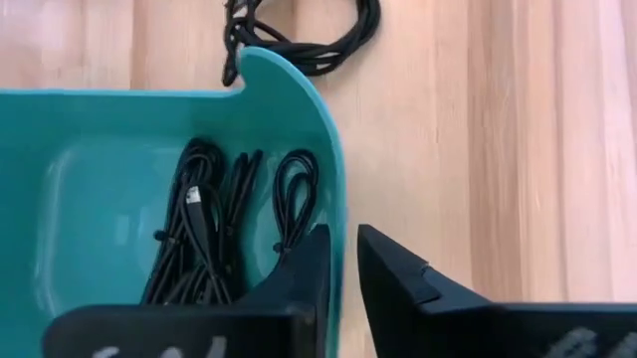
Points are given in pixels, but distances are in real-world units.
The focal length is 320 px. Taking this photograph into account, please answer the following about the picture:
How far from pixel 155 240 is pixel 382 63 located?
0.204 metres

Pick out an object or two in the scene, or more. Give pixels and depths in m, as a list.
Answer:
- tub floor [111,219]: 0.243 m

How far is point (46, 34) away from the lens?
0.915 feet

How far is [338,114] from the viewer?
0.719 ft

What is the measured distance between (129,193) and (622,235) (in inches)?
12.61

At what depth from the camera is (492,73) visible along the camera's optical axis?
0.654 ft

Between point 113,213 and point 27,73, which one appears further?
point 27,73

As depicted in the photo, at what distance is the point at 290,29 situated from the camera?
228 mm

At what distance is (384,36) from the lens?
21.5cm

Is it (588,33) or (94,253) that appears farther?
(94,253)

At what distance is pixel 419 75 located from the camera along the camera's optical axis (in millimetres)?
209

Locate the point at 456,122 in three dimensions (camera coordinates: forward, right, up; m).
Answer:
(0.202, 0.089, 0.037)

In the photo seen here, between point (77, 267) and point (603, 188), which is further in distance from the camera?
point (77, 267)

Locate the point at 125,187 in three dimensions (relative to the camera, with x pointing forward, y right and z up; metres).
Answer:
(0.241, -0.143, -0.005)

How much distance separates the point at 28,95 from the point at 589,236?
0.343 metres

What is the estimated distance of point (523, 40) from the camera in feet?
0.645

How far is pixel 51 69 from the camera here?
0.904ft

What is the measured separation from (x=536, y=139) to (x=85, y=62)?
0.345 metres
